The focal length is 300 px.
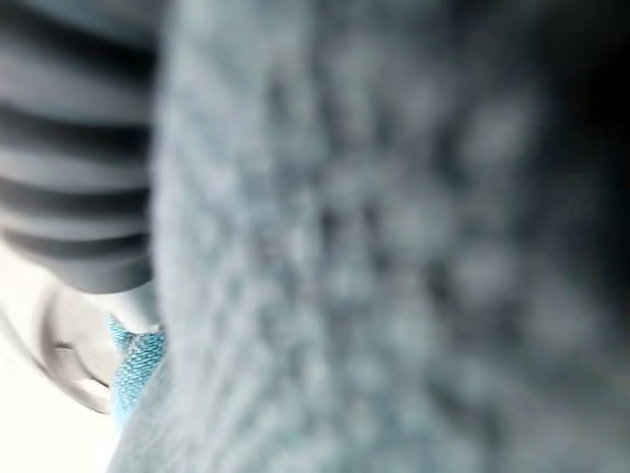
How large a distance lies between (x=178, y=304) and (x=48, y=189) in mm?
34

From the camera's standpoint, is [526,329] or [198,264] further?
[198,264]

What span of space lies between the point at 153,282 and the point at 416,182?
0.08 metres

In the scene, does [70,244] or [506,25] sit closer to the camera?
[506,25]

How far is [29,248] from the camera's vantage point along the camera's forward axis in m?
0.07

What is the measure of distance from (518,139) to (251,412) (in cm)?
4.6

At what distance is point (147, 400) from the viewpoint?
67 millimetres

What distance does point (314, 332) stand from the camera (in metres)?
0.04

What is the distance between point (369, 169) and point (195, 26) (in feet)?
0.09

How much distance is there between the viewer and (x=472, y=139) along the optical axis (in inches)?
1.23

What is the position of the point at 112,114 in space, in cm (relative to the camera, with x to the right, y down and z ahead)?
(-3.0, -2.0, 4.6)

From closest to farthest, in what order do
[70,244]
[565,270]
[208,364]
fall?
[565,270] → [208,364] → [70,244]

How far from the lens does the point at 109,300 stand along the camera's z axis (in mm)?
86

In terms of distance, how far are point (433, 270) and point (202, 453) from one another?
0.04 meters

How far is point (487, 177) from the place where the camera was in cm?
3.1

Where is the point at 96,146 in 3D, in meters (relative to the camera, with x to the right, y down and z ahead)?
(-0.034, -0.017, 0.049)

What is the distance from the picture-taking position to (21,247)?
0.215 feet

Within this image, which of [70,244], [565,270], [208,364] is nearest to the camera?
[565,270]

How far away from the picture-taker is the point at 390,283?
3.5cm

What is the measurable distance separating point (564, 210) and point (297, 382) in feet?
0.11

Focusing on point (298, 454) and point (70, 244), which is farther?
point (70, 244)

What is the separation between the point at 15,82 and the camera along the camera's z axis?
1.58 inches

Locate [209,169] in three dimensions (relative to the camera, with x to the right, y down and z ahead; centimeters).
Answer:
(-1.5, -1.2, 4.5)
